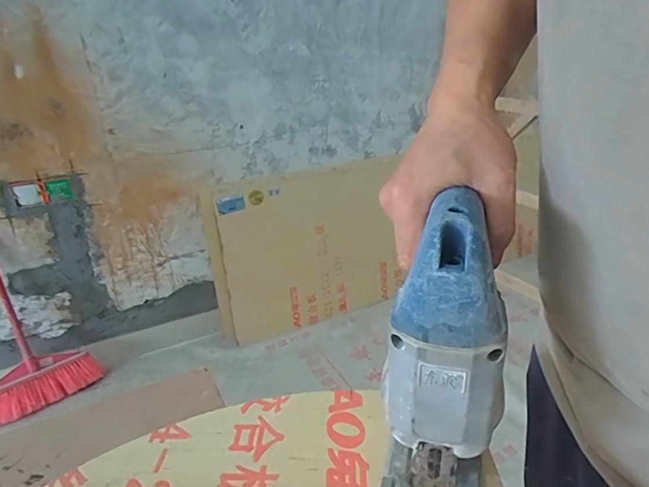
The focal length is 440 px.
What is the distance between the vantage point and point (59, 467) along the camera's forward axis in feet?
1.165

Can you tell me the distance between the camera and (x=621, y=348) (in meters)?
0.253

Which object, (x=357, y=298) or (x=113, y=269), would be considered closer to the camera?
(x=113, y=269)

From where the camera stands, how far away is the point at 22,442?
1.227ft

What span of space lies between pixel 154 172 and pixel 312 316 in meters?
0.807

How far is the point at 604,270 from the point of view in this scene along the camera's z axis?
24.1 centimetres

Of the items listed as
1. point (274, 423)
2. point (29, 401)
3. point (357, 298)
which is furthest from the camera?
point (357, 298)

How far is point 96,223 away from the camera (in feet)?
4.736

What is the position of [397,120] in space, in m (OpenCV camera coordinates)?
(0.312, -0.521, 1.863)

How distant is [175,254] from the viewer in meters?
1.615

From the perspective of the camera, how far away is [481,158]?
0.897 ft

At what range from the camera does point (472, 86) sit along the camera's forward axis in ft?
0.981

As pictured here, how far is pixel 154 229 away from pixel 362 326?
0.875 m

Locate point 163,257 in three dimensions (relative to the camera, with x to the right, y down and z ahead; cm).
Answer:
(-57.9, 5.1, 159.5)

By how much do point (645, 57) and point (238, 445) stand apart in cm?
35.5

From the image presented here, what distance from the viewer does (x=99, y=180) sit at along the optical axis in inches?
55.90

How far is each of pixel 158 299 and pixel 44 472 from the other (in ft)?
4.442

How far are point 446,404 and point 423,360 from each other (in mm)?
33

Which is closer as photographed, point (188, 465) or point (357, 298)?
point (188, 465)

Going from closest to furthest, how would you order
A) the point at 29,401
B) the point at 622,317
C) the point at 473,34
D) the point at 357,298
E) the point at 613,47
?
the point at 613,47 → the point at 622,317 → the point at 473,34 → the point at 29,401 → the point at 357,298

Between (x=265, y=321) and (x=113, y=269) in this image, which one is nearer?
(x=113, y=269)

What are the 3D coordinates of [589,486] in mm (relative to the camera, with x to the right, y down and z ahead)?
(246, 226, 405)

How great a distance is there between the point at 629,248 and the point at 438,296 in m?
0.098
